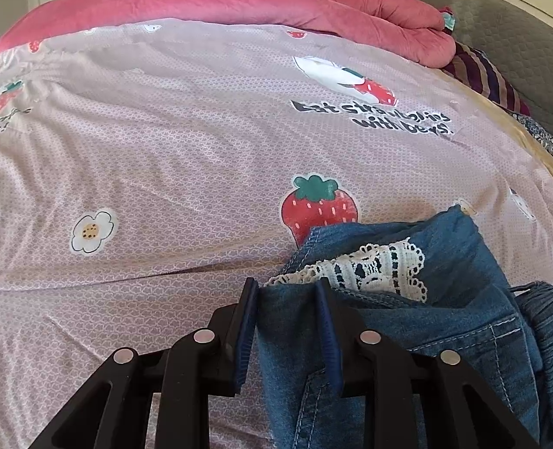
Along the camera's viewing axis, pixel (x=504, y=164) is 30cm out.
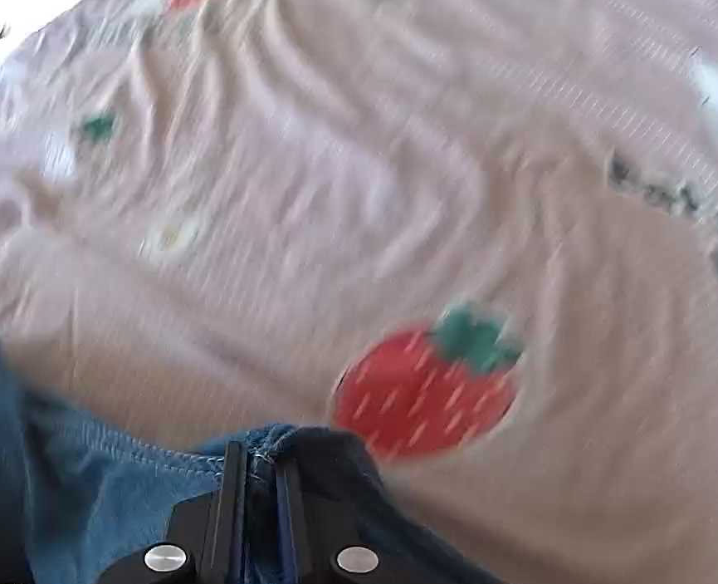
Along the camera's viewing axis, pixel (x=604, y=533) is 14cm out.
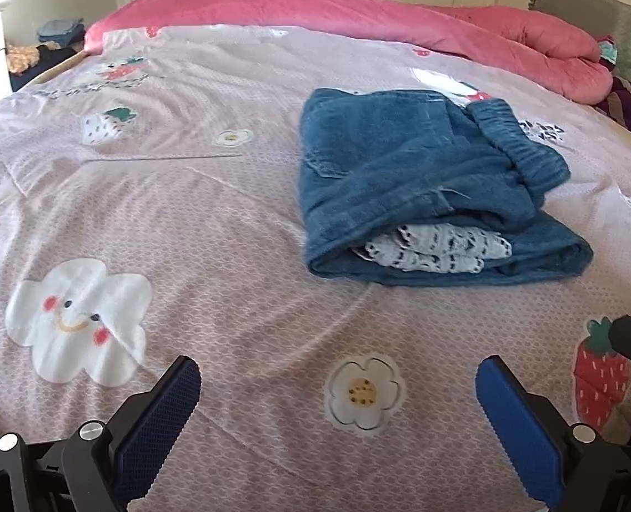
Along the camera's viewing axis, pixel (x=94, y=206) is 20cm out.
